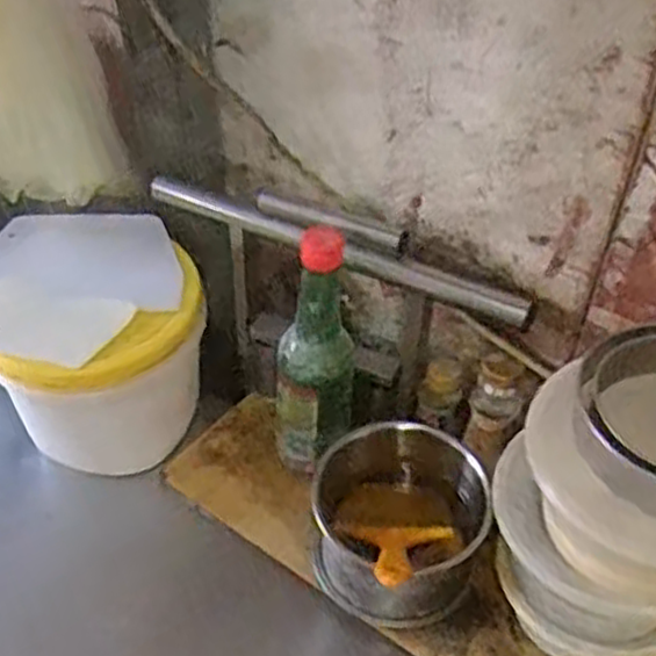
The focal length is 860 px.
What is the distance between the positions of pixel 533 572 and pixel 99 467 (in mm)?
412

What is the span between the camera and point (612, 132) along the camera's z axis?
1.798 feet

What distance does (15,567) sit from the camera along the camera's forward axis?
75.5 cm

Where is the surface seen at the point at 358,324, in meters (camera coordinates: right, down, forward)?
(0.028, -0.003, 0.795)

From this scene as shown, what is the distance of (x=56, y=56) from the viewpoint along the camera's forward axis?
30.00 inches

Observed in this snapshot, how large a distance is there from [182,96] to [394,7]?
0.732 feet

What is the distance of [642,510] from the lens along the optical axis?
1.687 ft

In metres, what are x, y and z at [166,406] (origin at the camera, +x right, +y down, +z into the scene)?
(-0.147, 0.072, 0.783)

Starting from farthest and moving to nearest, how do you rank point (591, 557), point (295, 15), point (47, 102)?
point (47, 102), point (295, 15), point (591, 557)

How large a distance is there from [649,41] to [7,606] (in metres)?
0.646

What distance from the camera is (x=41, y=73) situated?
755 millimetres

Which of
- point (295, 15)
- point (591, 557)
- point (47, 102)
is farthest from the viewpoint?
point (47, 102)

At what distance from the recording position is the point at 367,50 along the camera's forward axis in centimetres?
63.9

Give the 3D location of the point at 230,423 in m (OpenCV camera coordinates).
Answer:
(-0.096, 0.093, 0.844)

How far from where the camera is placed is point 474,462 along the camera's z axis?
0.646 meters

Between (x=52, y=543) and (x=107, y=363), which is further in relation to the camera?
(x=52, y=543)

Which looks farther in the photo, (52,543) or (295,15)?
(52,543)

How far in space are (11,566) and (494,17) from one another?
59.5 cm

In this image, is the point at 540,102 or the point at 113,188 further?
the point at 113,188

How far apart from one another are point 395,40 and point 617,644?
1.476 ft

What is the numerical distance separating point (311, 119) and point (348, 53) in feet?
0.245

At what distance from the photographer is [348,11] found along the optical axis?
63.0 cm

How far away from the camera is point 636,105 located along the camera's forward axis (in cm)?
52.5
